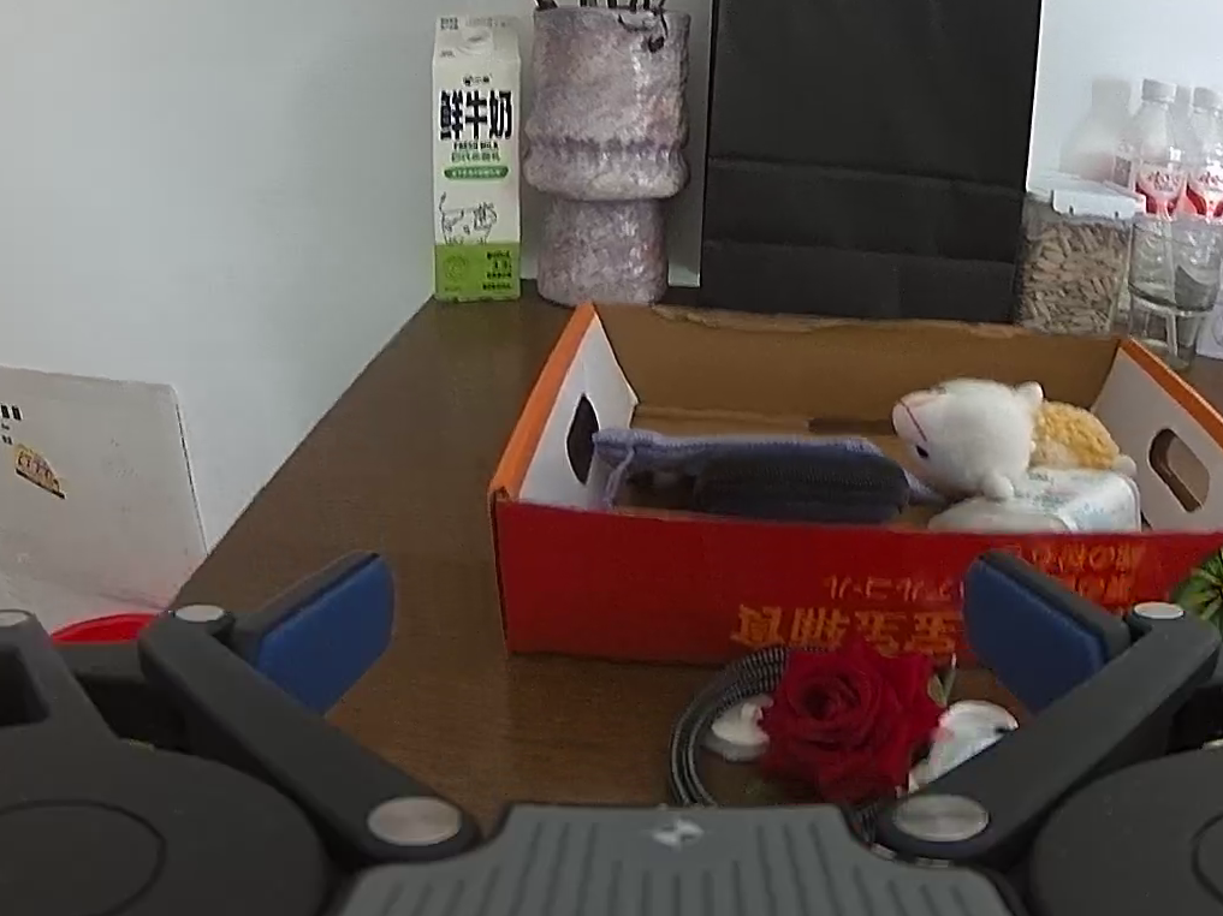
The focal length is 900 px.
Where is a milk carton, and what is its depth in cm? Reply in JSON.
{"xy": [475, 159], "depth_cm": 70.0}
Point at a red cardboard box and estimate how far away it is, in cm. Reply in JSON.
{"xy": [809, 590], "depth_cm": 30.6}
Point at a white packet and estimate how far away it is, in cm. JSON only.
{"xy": [1049, 500], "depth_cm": 34.7}
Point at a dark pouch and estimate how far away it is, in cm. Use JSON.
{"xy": [771, 479], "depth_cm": 29.1}
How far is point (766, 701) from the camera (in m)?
0.292
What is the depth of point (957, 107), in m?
0.657
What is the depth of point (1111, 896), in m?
0.047
